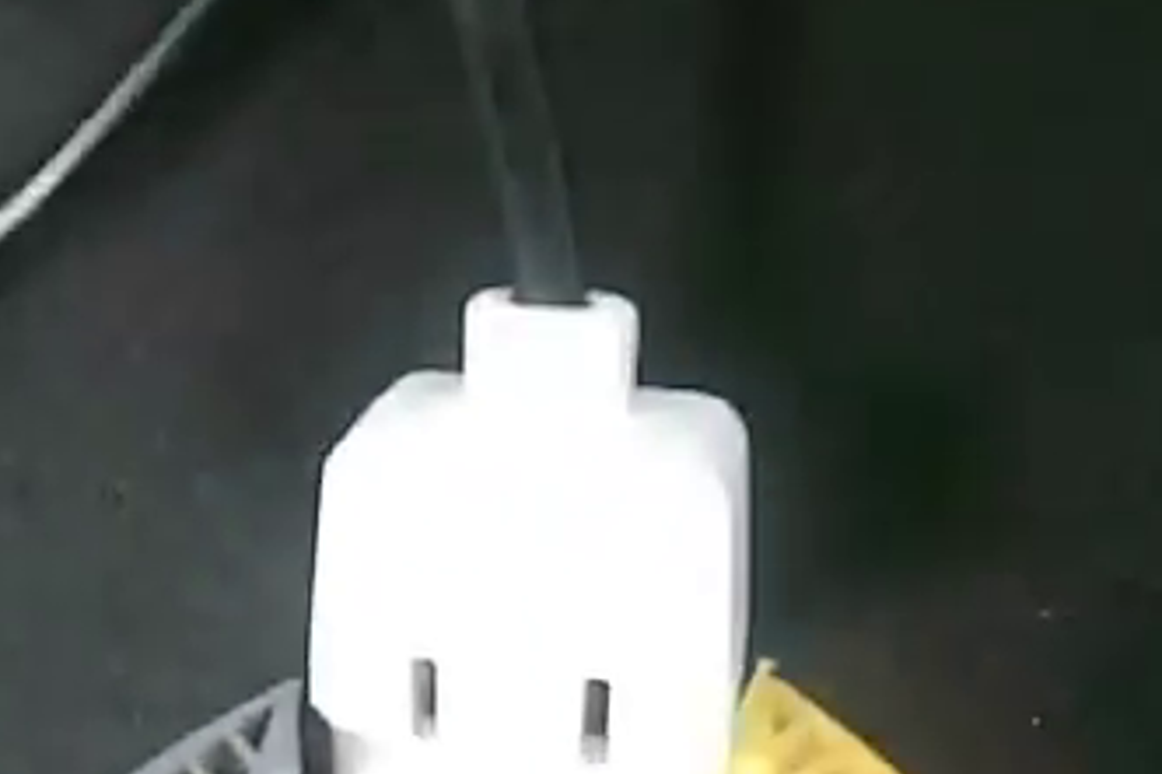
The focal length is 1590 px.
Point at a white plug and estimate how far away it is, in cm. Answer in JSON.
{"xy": [530, 520], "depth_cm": 10.6}
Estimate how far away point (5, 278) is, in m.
0.135
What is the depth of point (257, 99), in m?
0.129
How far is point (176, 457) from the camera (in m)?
0.137
